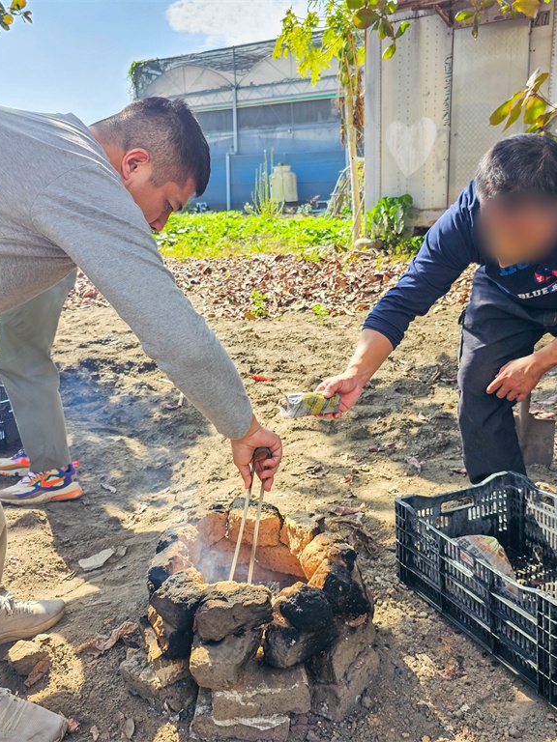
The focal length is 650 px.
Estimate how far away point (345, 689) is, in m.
2.256
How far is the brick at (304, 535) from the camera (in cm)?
265.2
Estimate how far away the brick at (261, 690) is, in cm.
216.8
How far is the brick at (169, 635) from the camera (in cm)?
222.7
